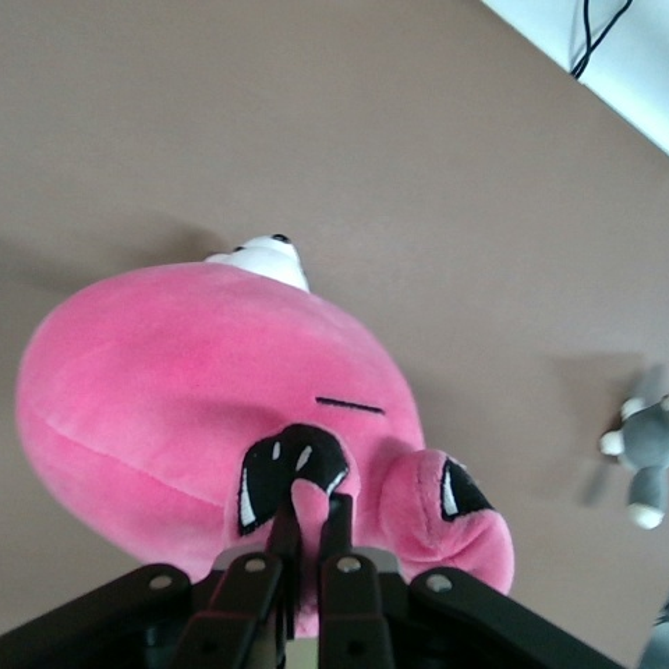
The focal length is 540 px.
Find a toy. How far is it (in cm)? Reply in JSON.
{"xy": [194, 393], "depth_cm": 19.5}
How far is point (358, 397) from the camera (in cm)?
20.1
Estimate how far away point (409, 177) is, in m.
0.666
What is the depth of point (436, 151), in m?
0.674
